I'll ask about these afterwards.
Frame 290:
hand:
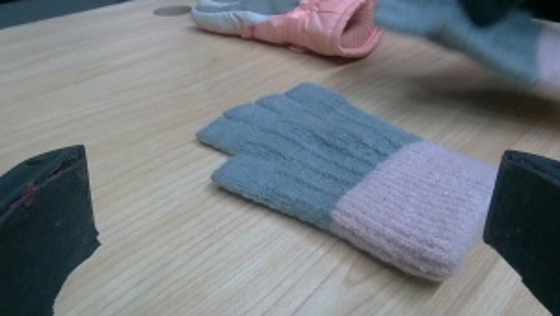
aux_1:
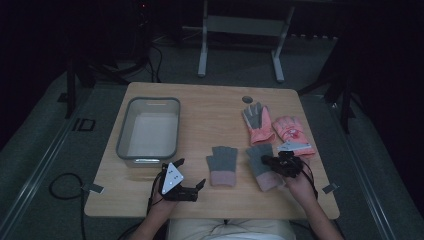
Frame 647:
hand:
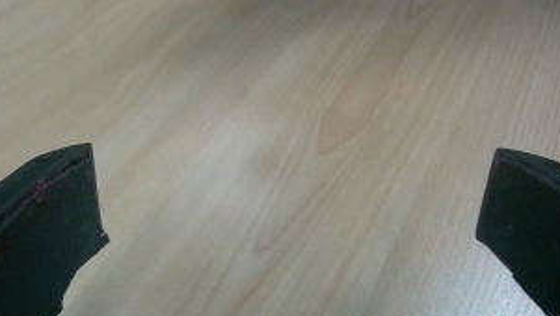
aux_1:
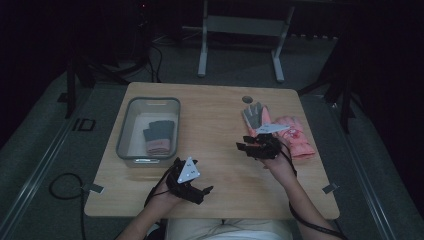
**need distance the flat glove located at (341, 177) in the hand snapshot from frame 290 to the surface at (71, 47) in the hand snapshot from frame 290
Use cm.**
31.9 cm

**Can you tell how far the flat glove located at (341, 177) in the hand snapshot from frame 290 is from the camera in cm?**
19.3 cm

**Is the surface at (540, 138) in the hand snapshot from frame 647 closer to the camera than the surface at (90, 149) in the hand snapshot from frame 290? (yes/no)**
yes

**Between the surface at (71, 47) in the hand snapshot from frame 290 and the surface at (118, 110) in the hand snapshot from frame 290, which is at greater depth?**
the surface at (71, 47) in the hand snapshot from frame 290

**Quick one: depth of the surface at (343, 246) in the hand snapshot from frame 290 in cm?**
17.5 cm

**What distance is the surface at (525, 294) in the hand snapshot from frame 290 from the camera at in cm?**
15.9 cm

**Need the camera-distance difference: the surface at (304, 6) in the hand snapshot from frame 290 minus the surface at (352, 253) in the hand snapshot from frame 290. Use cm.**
17.6 cm

